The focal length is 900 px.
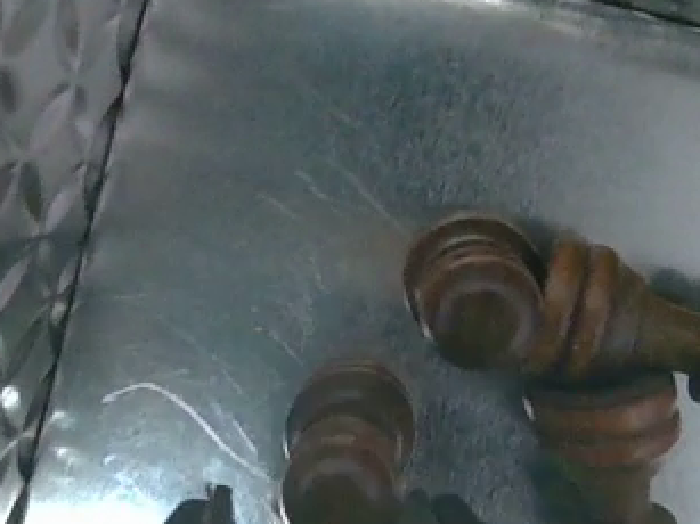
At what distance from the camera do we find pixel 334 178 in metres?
0.107

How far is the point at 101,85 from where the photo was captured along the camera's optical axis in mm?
98

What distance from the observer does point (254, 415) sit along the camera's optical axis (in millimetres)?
111

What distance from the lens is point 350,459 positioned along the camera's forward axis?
8.8cm

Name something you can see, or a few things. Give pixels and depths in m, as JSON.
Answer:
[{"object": "silvery tin", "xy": [10, 256], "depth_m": 0.088}]

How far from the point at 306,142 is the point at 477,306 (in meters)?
0.034

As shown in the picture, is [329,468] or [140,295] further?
[140,295]

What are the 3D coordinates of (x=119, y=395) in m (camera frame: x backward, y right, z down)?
(-0.112, -0.029, 0.017)

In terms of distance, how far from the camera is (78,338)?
4.38 inches

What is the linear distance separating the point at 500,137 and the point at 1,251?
0.057 metres

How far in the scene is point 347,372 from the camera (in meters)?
0.106

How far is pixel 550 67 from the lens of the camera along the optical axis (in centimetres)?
10.4

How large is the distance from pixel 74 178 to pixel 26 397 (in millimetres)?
27

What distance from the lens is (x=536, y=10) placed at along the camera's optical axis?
102 mm

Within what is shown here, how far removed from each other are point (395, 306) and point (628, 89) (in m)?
0.037

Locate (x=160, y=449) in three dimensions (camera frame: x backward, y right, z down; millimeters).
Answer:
(-112, -24, 24)
